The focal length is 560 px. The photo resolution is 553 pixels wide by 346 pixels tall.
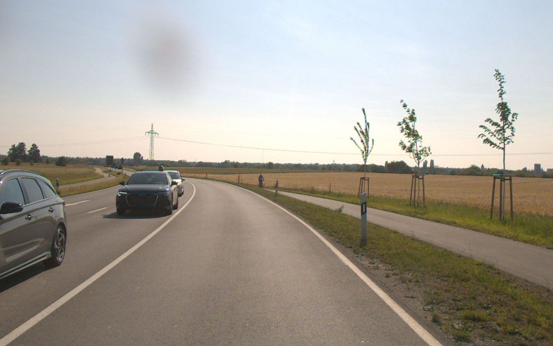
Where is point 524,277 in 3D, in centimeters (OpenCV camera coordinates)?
(409, 164, 927)

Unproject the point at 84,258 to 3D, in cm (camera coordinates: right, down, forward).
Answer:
(-325, 138, 942)

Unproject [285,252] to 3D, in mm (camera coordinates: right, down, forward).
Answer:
(163, 1412, 10479)

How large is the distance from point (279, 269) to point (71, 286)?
10.1 ft

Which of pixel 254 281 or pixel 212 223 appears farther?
pixel 212 223

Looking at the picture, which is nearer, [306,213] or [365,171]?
[306,213]

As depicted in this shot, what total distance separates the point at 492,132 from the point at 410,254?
13.7 m

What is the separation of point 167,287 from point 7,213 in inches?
85.8

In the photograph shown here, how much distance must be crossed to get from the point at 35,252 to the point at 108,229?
6.60 metres

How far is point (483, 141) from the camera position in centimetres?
2266

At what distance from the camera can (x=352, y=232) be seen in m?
13.2

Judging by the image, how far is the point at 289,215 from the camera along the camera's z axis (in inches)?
746

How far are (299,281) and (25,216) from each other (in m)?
3.82

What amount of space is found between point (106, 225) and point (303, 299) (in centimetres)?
972

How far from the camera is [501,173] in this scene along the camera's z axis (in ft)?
70.4

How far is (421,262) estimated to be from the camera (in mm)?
9423

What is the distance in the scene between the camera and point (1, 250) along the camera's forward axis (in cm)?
674

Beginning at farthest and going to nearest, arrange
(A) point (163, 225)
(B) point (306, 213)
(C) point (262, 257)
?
(B) point (306, 213) > (A) point (163, 225) > (C) point (262, 257)

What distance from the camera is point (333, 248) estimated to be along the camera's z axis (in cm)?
1108

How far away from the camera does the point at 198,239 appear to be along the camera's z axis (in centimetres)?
1236

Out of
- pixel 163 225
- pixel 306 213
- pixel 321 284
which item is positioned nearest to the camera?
pixel 321 284

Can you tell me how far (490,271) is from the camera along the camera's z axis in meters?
9.10

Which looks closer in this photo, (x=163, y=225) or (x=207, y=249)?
(x=207, y=249)
